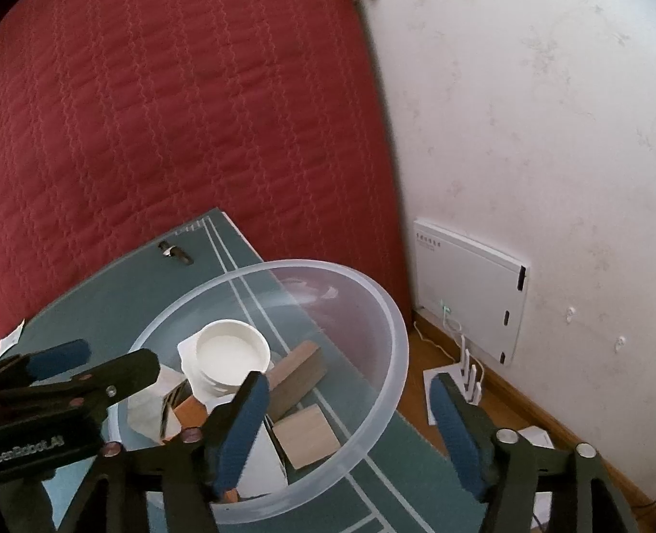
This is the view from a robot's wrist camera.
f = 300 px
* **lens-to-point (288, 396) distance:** 171 millimeters
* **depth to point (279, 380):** 165 millimeters
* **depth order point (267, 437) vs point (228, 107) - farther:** Point (228, 107)
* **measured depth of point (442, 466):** 121 millimeters
